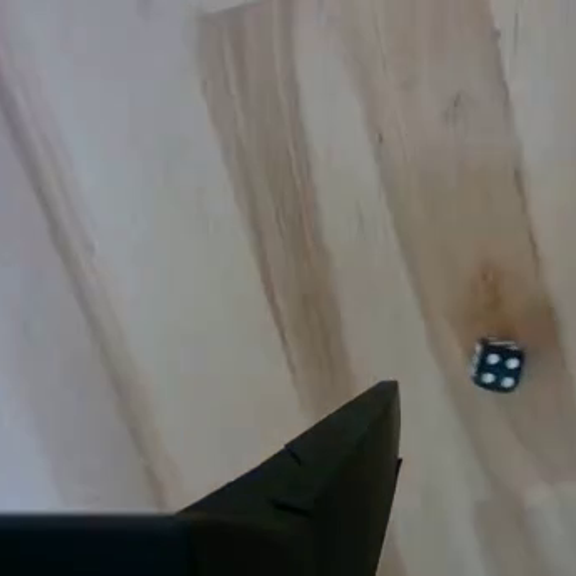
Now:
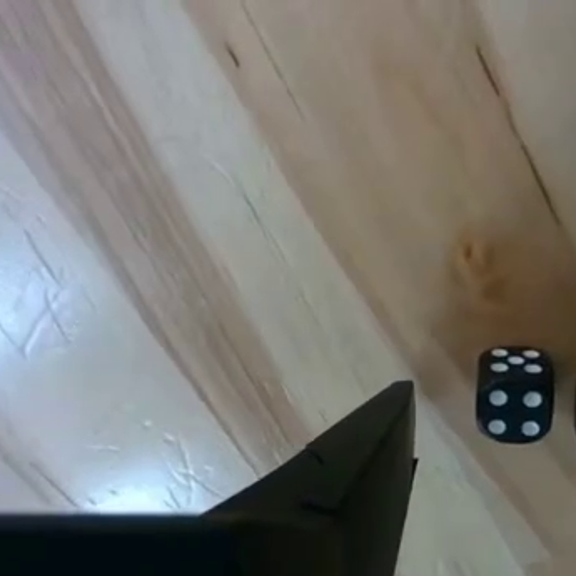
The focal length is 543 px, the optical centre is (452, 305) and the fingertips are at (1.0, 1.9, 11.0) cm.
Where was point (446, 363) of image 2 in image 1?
[455, 345]
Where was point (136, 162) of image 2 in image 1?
[300, 178]
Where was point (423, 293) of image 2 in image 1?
[452, 297]
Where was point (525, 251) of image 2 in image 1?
[516, 281]
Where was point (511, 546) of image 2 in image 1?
[469, 485]
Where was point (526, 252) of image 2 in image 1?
[517, 282]
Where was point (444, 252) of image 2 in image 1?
[471, 275]
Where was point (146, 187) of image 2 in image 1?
[298, 194]
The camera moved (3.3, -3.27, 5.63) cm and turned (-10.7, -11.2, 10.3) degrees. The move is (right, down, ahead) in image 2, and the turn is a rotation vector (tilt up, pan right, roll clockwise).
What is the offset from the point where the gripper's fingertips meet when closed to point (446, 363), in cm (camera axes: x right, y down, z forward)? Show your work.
In image 1: (455, 345)
Lens distortion: small
Corrected for the turn = (455, 345) rotated by (10.7, 11.2, -10.3) degrees = (561, 232)
Shift in y = 232 - 363 = -131 px
Pixels from centre = 232 - 305 = -73 px
Depth = (focal length · move down - pixels from centre · move ahead) / shift = (543 · (-3.27) - (-73) · 5.63) / (-131) = (-1775.61 - (-410.99)) / (-131) = -1364.62 / (-131) = 10.4 cm
Right of the camera = (x - centre x) · depth / focal length = (446 - 452) · 10.4 / 543 = -0.1 cm
Down from the camera = (y - centre y) · depth / focal length = (363 - 305) · 10.4 / 543 = 1.1 cm
Offset = (right, down, depth) - fingertips = (-0.1, 1.1, 10.4) - (1.0, 1.9, 11.0) = (-1.1, -0.8, -0.6) cm
Between the fingers? yes
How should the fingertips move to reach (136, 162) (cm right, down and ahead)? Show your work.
In image 1: (300, 178)
Lens distortion: small
Corrected for the turn = (300, 178) rotated by (10.7, 11.2, -10.3) degrees = (375, 94)
Shift in x = 375 - 136 = 239 px
Pixels from centre = 375 - 452 = -77 px
Depth = (focal length · move right - pixels from centre · move ahead) / shift = (543 · 3.3 - (-77) · 5.63) / 239 = (1791.9 - (-433.51)) / 239 = 2225.41 / 239 = 9.3 cm
Right of the camera = (x - centre x) · depth / focal length = (136 - 452) · 9.3 / 543 = -5.4 cm
Down from the camera = (y - centre y) · depth / focal length = (162 - 305) · 9.3 / 543 = -2.4 cm
Offset = (right, down, depth) - fingertips = (-5.4, -2.4, 9.3) - (1.0, 1.9, 11.0) = (-6.4, -4.3, -1.7) cm
Between the fingers? no
